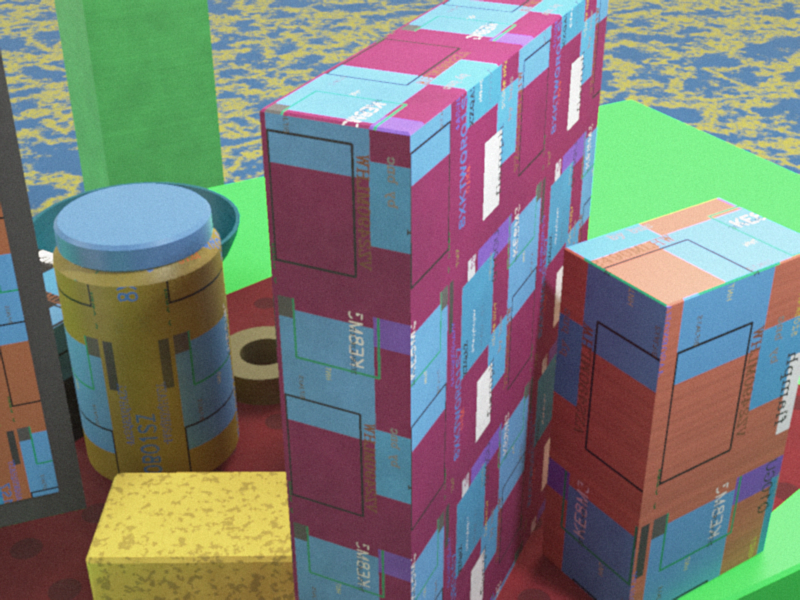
Ranking the jar at column 147, row 329 and the box at column 671, row 400 by depth, the farther comes out as the jar.
The surface at column 390, row 297 has a depth from the camera of 35.2 centimeters.
A straight line from the jar at column 147, row 329 to the box at column 671, row 400 would be 25.9 centimeters long.
The distance of the surface at column 390, row 297 from the surface at column 517, row 34 is about 12.3 centimeters.
